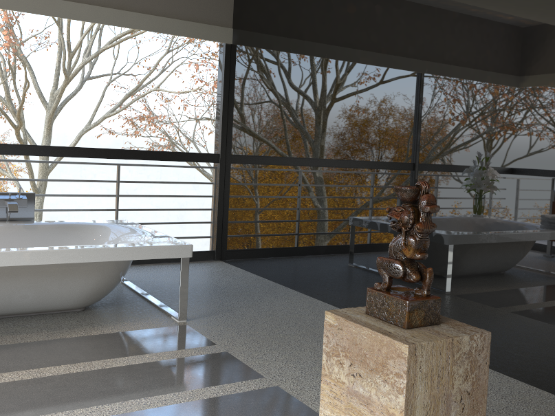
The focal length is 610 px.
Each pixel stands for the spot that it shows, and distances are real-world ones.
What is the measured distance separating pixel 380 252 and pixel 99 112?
429cm

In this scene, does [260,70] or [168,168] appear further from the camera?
[168,168]

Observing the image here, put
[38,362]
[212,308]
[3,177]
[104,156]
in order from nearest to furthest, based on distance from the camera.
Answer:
[38,362], [212,308], [104,156], [3,177]

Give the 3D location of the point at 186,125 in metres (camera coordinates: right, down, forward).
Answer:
(-1.19, -1.08, 7.91)

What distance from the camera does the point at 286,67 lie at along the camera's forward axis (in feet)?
16.9

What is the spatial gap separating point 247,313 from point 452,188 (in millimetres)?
1642

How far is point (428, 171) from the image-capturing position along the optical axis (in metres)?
3.78

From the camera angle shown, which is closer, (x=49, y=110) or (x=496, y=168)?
(x=496, y=168)

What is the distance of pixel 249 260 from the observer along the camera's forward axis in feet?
18.7

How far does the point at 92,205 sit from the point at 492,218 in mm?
4966

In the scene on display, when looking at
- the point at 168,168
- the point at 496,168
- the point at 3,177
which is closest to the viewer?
the point at 496,168

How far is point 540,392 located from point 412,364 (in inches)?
79.2

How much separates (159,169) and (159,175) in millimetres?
102

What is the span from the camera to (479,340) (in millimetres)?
1564

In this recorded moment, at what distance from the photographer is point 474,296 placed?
11.5ft

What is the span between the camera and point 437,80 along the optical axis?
12.2ft

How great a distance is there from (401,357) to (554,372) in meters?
2.01

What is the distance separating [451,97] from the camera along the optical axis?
3.62 metres

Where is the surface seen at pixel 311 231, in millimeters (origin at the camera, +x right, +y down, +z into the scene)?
(267, 184, 4856)

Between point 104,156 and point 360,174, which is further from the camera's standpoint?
point 104,156

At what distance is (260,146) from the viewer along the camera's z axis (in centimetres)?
552

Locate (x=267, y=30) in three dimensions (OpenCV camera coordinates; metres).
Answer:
(-0.09, -1.59, 5.41)

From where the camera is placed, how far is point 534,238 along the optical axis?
3164 mm
